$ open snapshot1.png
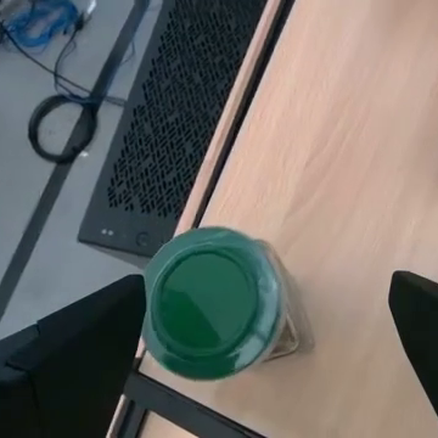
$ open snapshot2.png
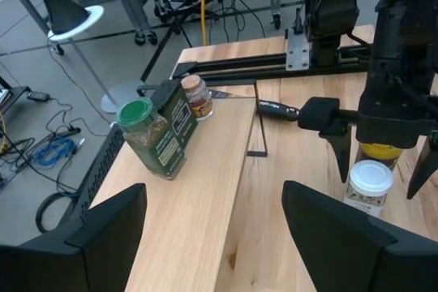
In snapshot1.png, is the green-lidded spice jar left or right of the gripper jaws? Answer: left
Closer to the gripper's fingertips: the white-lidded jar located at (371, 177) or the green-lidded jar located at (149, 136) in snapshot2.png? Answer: the green-lidded jar
